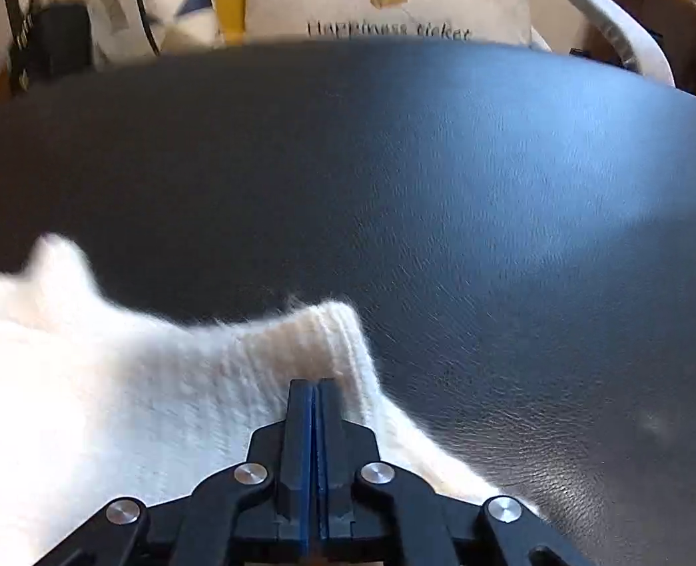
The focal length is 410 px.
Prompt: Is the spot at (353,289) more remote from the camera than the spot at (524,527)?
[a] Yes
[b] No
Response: [a] Yes

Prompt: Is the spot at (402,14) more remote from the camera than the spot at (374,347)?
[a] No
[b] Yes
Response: [b] Yes

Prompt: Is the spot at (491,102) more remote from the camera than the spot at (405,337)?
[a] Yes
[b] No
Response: [a] Yes

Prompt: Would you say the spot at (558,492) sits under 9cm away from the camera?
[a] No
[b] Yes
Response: [a] No

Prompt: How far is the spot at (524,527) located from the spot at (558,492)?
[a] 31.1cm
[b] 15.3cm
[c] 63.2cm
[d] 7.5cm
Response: [d] 7.5cm

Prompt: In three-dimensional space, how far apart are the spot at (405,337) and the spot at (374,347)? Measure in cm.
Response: 1.2cm

